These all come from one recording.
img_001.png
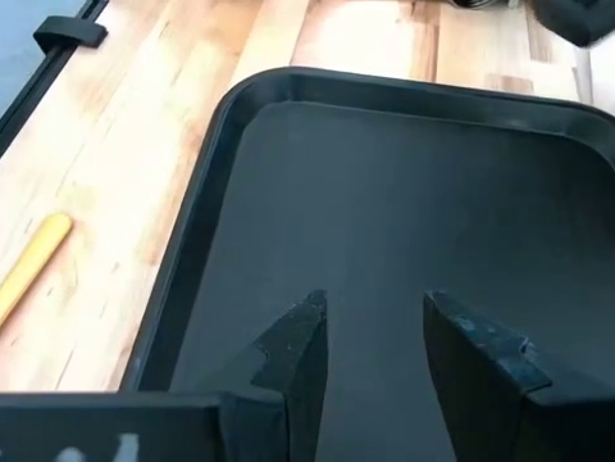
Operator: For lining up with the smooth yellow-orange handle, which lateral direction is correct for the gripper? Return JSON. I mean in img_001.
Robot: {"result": "left"}
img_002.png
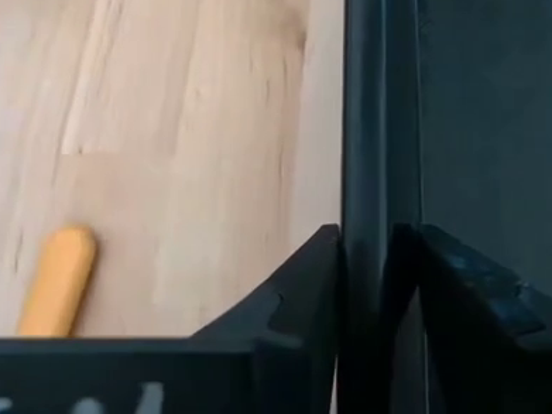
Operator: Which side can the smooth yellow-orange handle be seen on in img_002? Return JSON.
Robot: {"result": "left"}
